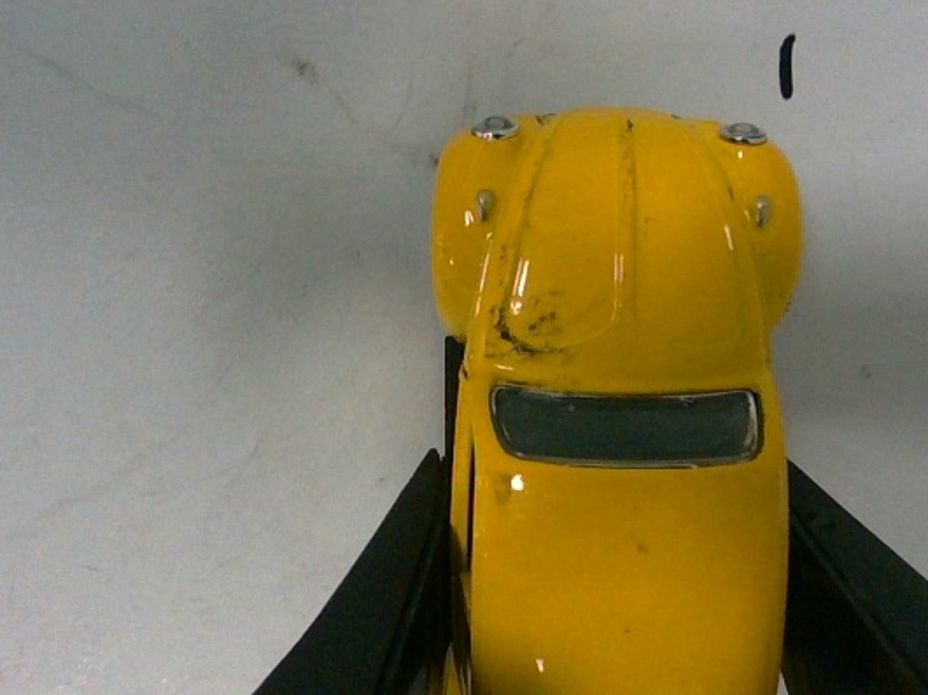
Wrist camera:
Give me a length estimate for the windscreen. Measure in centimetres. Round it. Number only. 3
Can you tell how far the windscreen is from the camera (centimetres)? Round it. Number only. 8
